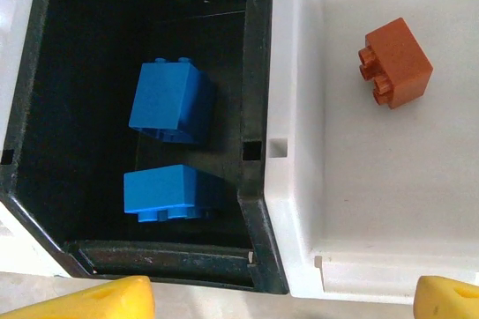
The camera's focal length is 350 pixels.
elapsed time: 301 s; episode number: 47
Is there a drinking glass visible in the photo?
No, there is no drinking glass visible in the photo.
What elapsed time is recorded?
301 s
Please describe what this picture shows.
The picture shows a black bin holding two blue toy bricks beside a white bin holding a reddish-orange toy brick, with yellow gripper fingertips at the lower corners.
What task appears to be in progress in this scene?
Sorting toy bricks into bins.
So if I just push forward from here, do I pass within 2 inches of the adjoining white bin near (x=423, y=177)?
no
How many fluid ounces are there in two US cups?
There are 16 US fluid ounces in two US cups.
